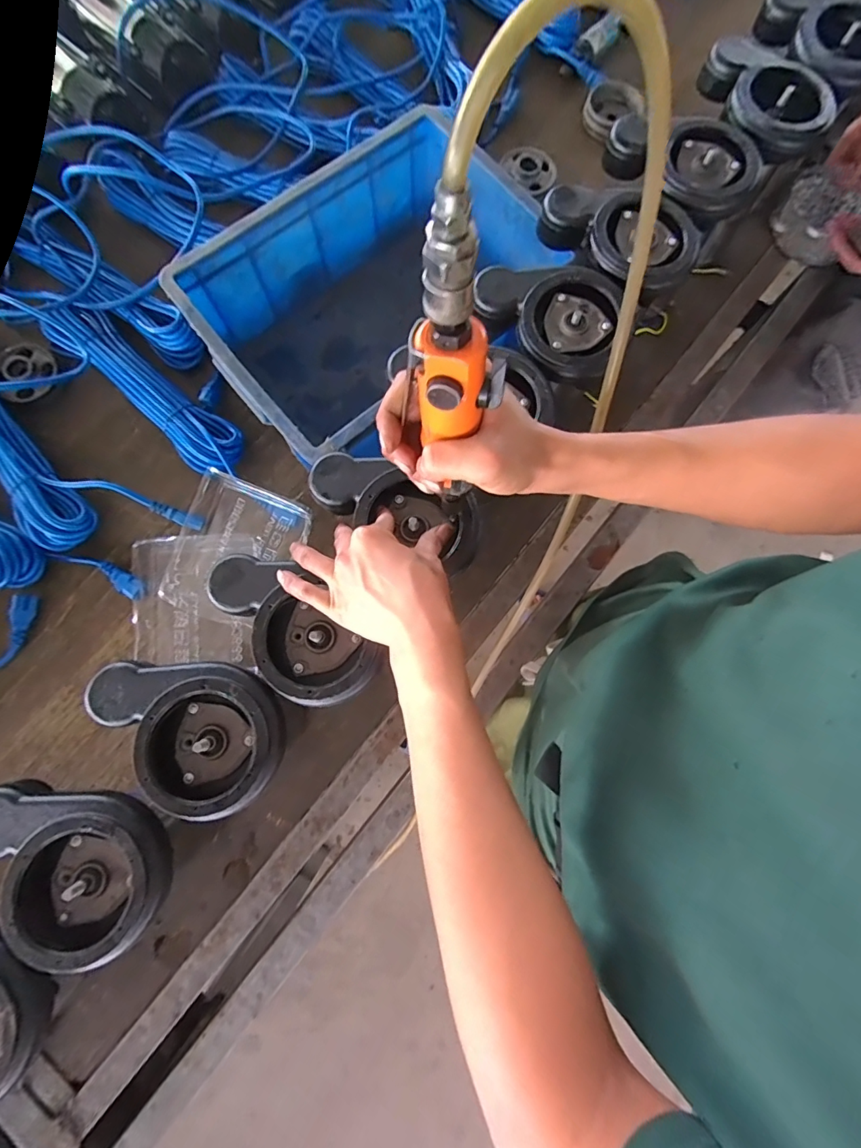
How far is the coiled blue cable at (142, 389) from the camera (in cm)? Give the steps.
Opposite edges: (43, 309), (234, 473)
Physical size ≈ 34.0 cm
Apparent size = √((234 - 43)² + (473 - 309)²) = 252 px
Focal length ≈ 460 px
Distance = focal length · physical size / apparent size = 460 · 34.0 / 252 = 62.1 cm
